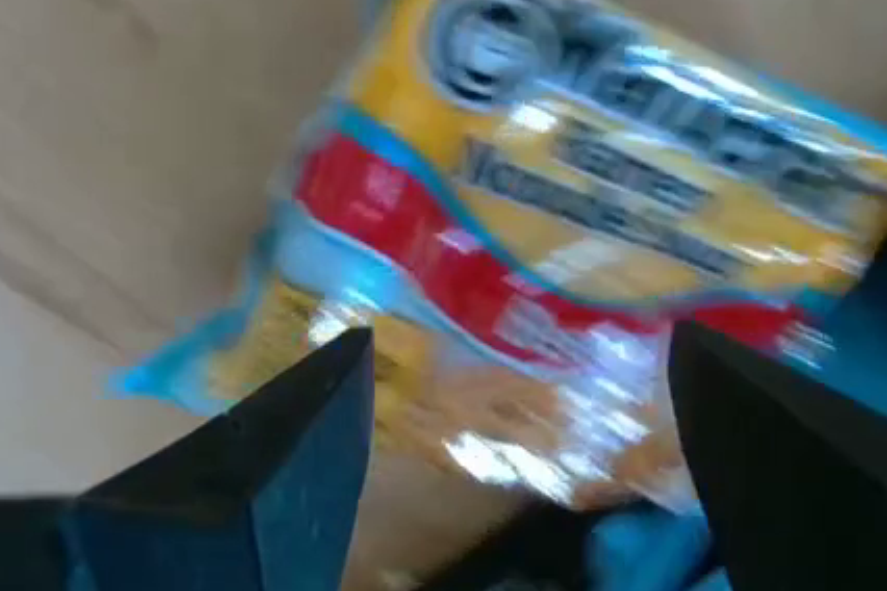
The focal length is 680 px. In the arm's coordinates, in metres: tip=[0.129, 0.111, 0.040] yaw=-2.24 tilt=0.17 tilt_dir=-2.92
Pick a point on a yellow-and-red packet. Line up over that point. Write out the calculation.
Yellow-and-red packet: pixel (594, 284)
Going straight down, the gripper lands at: (498, 292)
Gap right in the picture ≈ 0.019 m
Gap up in the picture ≈ 0.000 m
Picture right, in the arm's axes = (cos(yaw), sin(yaw)) = (cos(-2.24), sin(-2.24)) = (-0.620, -0.784)
Picture up, in the arm's axes = (-sin(yaw), cos(yaw)) = (0.784, -0.620)
Move = gap right · picture right + gap up · picture up = 0.019 · (-0.620, -0.784) + 0.000 · (0.784, -0.620) = (-0.012, -0.015) m
Goal = tip + move = (0.129, 0.111) + (-0.012, -0.015) = (0.117, 0.096) m
Distance to move = √((-0.012)² + (-0.015)²) = 0.019 m
Lined up already (within 0.02 m)? 0.019 < 0.02, so yes
